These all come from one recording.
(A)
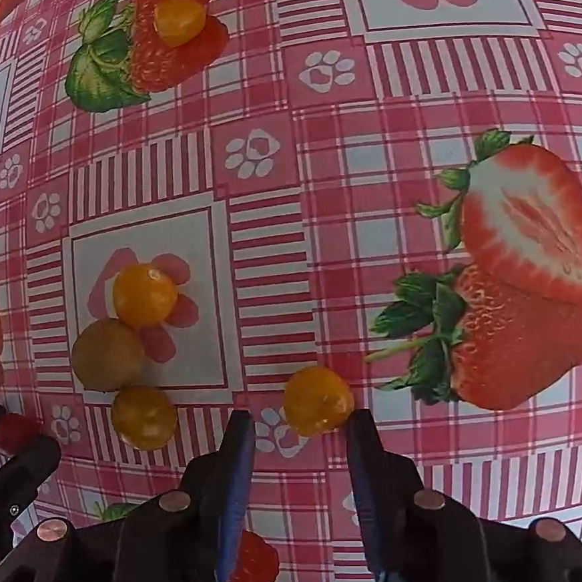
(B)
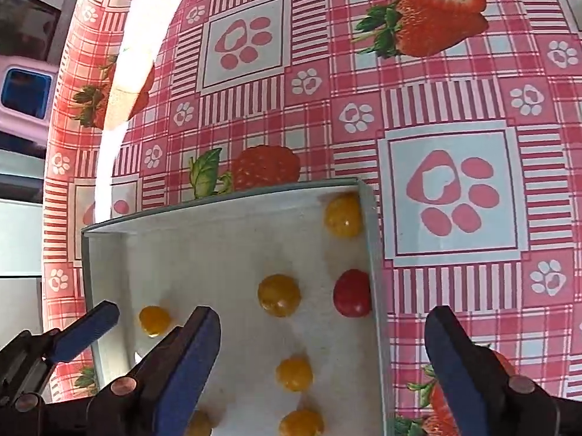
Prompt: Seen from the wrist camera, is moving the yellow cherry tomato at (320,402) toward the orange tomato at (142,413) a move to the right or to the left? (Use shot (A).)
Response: Left.

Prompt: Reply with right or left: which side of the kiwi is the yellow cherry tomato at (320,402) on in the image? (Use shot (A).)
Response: Right.

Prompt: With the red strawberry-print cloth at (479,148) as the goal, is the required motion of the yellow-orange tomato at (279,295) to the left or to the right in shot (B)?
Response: Right.

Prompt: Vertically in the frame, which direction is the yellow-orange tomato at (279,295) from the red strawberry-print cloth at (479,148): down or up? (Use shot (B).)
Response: Down.

